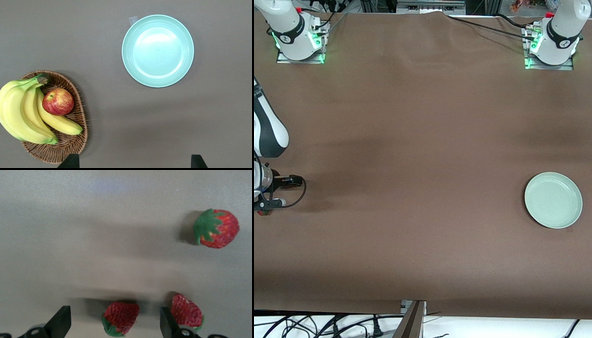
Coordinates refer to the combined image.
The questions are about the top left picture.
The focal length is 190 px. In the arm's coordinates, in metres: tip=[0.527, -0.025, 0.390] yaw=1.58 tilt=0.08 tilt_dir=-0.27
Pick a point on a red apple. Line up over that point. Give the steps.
Red apple: pixel (58, 102)
Going straight down, the gripper lands at: (147, 86)
Gap right in the picture ≈ -0.229 m
Gap up in the picture ≈ -0.025 m
Picture right, in the arm's axes = (cos(yaw), sin(yaw)) = (cos(1.58), sin(1.58)) = (-0.009, 1.000)
Picture up, in the arm's axes = (-sin(yaw), cos(yaw)) = (-1.000, -0.009)
Move = gap right × picture right + gap up × picture up = -0.229 × (-0.009, 1.000) + (-0.025) × (-1.000, -0.009) = (0.027, -0.229) m
Target = tip + move = (0.527, -0.025) + (0.027, -0.229) = (0.554, -0.254) m
Length of the move = √(0.027² + (-0.229)²) = 0.231 m
Already lined up (within 0.02 m)? 0.231 ≥ 0.02, so no
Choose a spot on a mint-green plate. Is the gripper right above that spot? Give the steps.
Mint-green plate: pixel (158, 51)
Going straight down, the gripper lands at: (147, 86)
Gap right in the picture ≈ 0.035 m
Gap up in the picture ≈ 0.101 m
Picture right, in the arm's axes = (cos(yaw), sin(yaw)) = (cos(1.58), sin(1.58)) = (-0.009, 1.000)
Picture up, in the arm's axes = (-sin(yaw), cos(yaw)) = (-1.000, -0.009)
Move = gap right × picture right + gap up × picture up = 0.035 × (-0.009, 1.000) + 0.101 × (-1.000, -0.009) = (-0.101, 0.034) m
Target = tip + move = (0.527, -0.025) + (-0.101, 0.034) = (0.426, 0.009) m
Length of the move = √((-0.101)² + 0.034²) = 0.107 m
Lined up (within 0.02 m)? 0.107 ≥ 0.02, so no
